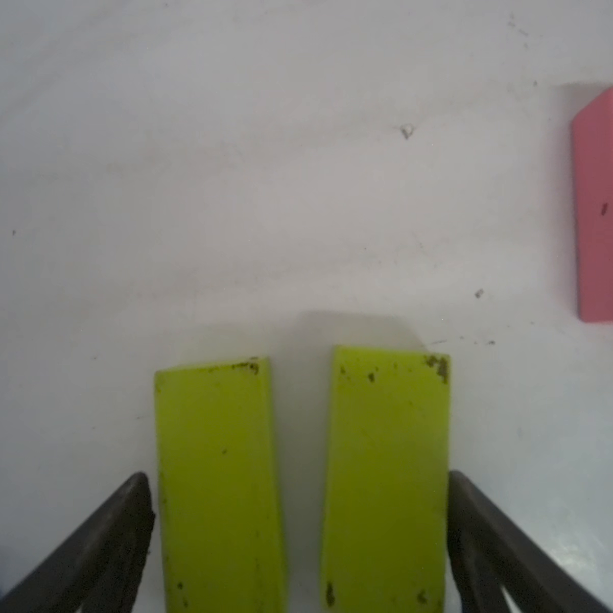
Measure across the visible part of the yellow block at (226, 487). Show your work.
Physical span ≈ 3.0 cm
Opposite edges: (159, 493), (276, 484)
Span in the image = √((276 - 159)² + (493 - 484)²) = 117 px
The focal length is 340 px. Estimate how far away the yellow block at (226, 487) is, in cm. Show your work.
Depth = focal length × physical span / span in the image = 340 × 3.0 / 117 = 8.7 cm
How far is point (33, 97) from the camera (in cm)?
11.7
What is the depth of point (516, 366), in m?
0.101
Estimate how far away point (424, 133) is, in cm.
10.9
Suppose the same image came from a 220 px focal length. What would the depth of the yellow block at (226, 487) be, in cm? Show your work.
Depth = focal length × physical span / span in the image = 220 × 3.0 / 117 = 5.6 cm
